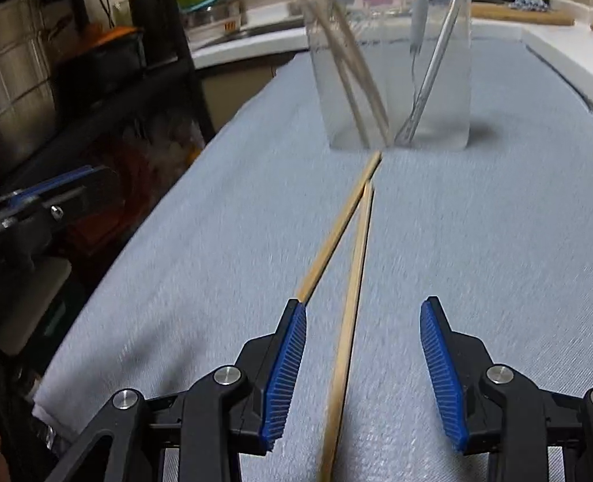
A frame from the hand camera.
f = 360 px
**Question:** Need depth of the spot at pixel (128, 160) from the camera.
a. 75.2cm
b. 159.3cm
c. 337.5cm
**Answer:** a

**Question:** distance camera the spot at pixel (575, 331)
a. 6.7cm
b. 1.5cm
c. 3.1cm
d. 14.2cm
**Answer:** d

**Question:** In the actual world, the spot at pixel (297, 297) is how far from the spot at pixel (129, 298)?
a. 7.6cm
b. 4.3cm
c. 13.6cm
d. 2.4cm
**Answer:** c

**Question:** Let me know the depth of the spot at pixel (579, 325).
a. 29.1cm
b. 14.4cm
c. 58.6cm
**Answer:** b

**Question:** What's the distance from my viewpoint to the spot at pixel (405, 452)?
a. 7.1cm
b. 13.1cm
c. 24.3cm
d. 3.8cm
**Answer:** b

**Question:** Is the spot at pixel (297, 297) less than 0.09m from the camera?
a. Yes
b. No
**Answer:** b

